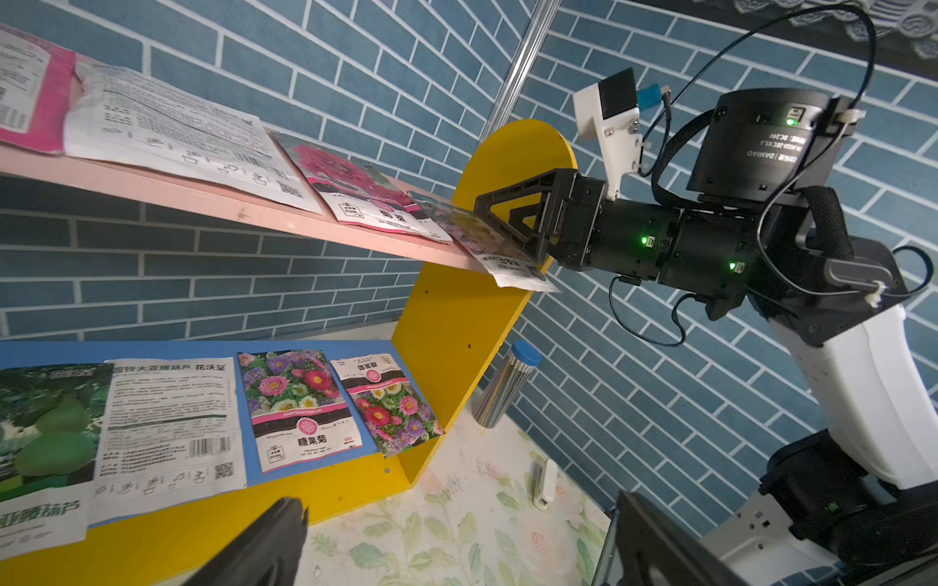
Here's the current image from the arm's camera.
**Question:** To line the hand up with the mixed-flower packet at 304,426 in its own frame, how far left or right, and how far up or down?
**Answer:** Shift 186 mm to the left and 204 mm down.

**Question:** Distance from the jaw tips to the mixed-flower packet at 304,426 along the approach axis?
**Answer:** 235 mm forward.

